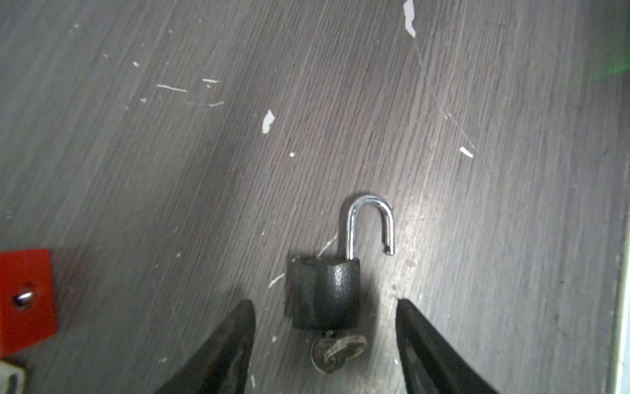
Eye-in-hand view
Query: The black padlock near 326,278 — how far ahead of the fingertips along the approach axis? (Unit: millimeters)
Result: 12 millimeters
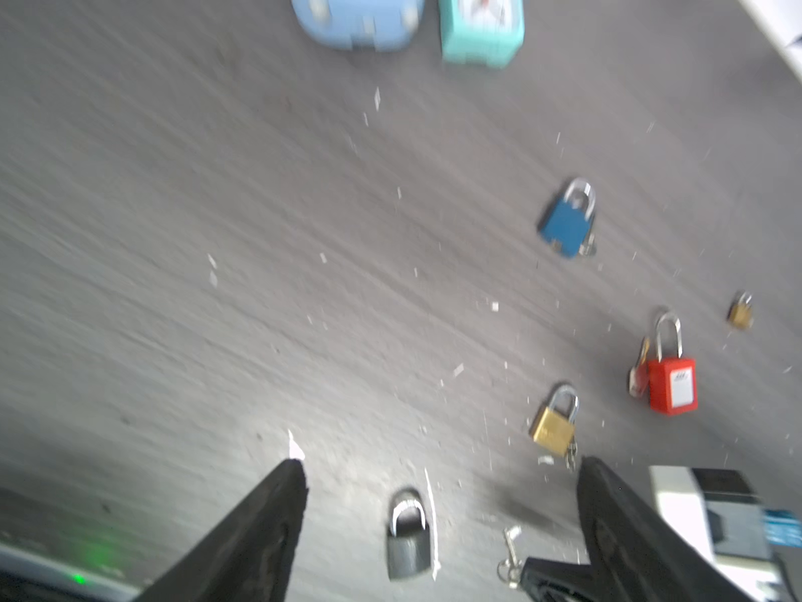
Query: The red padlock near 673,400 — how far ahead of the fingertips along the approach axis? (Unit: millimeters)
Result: 172 millimeters
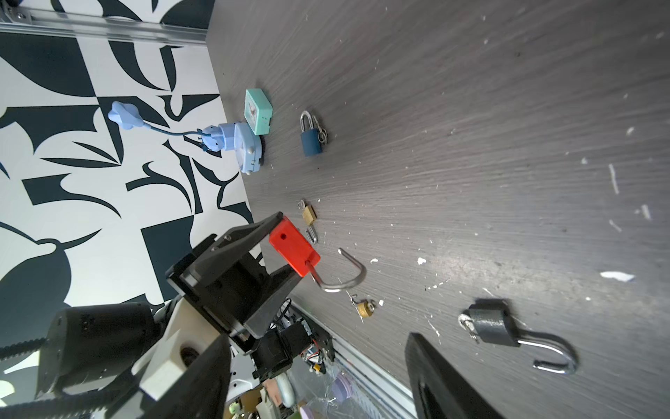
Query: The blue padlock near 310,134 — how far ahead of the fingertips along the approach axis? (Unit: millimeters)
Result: 300 millimeters
